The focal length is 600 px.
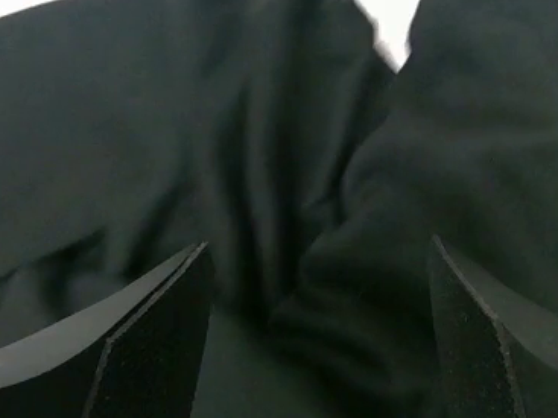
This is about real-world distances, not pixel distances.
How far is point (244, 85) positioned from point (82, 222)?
8.5 cm

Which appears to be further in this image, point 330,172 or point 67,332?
point 330,172

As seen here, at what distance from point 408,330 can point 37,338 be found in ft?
0.403

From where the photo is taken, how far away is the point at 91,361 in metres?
0.085

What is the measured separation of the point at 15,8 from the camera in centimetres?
23.7

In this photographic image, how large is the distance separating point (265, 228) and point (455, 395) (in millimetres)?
99

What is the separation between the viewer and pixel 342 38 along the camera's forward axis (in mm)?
187

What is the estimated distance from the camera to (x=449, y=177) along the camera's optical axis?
170 millimetres

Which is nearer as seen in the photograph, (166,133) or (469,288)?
(469,288)

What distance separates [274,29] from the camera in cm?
19.2

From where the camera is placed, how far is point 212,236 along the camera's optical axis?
213mm

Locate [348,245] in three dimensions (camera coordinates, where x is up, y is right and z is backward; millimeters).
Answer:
(-11, 22, -189)

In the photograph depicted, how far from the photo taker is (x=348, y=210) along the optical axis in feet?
0.628

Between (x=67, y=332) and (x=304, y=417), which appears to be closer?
(x=67, y=332)

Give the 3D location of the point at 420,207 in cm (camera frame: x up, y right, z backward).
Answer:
(0.0, 4.2, -17.6)

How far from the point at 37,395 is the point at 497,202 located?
13.2cm

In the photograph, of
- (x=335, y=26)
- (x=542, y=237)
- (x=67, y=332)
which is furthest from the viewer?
(x=335, y=26)

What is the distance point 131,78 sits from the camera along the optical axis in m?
0.221

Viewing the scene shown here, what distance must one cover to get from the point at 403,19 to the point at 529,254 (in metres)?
0.079

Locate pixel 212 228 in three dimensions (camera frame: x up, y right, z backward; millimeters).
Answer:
(-7, -23, -213)

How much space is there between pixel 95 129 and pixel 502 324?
182mm

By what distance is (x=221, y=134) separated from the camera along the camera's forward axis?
0.682ft

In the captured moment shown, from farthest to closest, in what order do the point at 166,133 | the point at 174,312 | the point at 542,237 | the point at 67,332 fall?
the point at 166,133 > the point at 542,237 > the point at 174,312 > the point at 67,332
